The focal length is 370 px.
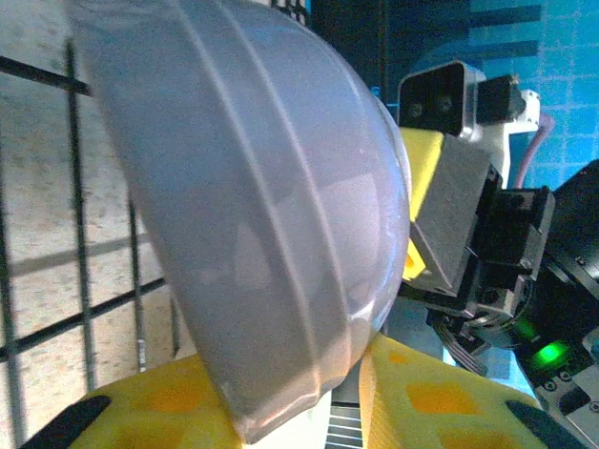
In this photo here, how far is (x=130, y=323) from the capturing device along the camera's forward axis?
0.181m

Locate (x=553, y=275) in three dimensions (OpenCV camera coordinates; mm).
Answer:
(151, 30, 218)

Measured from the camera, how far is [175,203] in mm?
49

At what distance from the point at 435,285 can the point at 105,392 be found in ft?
0.385

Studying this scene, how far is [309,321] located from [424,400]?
0.087 feet

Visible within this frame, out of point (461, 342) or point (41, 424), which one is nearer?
point (41, 424)

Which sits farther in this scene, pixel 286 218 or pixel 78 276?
pixel 78 276

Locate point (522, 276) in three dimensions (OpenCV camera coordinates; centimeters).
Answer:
(9.3, 2.2, 15.4)

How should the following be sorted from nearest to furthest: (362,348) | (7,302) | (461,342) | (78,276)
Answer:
(362,348) < (7,302) < (78,276) < (461,342)

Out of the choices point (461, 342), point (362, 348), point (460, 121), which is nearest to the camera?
point (362, 348)

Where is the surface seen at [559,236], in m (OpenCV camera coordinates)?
(0.148, 0.007, 0.209)

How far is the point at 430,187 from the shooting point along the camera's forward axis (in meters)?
0.127

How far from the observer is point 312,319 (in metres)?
0.060

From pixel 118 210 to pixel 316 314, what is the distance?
0.143m

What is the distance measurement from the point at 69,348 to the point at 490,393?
0.498 ft

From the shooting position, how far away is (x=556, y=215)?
0.698ft

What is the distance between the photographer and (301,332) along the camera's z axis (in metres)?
0.060

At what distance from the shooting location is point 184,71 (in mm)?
52

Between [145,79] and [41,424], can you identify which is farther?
[41,424]

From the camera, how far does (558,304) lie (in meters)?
0.226

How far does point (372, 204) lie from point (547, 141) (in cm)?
54.6

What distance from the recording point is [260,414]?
0.206 feet

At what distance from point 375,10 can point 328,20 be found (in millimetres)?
68
